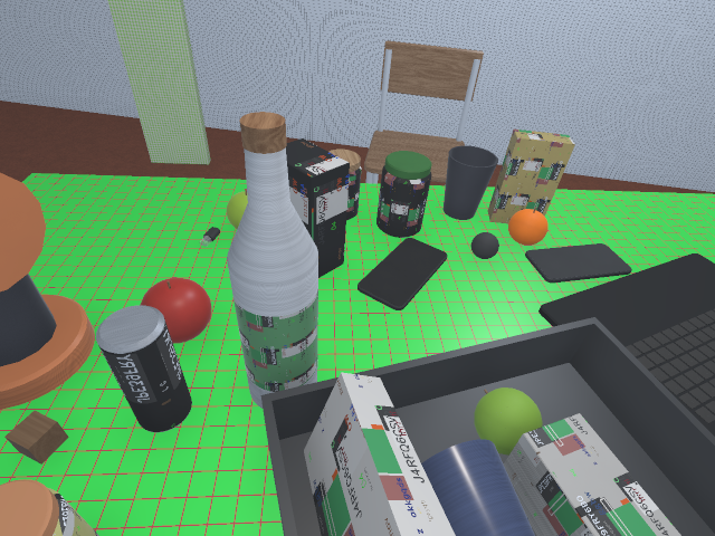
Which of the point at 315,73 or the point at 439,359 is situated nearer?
the point at 439,359

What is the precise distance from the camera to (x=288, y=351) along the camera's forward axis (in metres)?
0.381

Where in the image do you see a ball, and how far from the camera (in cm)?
[485, 246], 64.5 cm

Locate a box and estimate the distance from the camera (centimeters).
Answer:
(530, 173), 69.2 centimeters

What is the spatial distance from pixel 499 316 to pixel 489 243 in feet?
0.407

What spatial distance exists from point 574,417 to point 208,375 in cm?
37.8

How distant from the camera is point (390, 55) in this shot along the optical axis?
1814 millimetres

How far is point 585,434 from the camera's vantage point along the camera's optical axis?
1.192ft

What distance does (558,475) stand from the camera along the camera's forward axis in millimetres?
335

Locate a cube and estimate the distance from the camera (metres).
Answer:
(37, 437), 0.379 metres

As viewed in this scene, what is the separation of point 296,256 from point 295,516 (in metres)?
0.231

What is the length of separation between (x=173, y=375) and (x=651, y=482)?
1.556 feet

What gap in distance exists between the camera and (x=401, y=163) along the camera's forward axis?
638 millimetres

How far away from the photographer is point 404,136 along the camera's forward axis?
2.002 m

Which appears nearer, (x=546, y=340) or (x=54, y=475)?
(x=54, y=475)

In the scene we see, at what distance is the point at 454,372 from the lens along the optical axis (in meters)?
0.443

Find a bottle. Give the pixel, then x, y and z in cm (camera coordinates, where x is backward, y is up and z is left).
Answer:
(273, 268), at (-32.1, 0.0, 6.5)

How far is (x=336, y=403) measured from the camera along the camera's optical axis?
35.8cm

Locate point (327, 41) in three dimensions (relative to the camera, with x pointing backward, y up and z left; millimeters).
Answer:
(-2568, 1390, 182)

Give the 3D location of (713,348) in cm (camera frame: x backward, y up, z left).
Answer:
(-54.0, -10.5, -46.0)

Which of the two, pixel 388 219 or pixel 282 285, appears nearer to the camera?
pixel 282 285
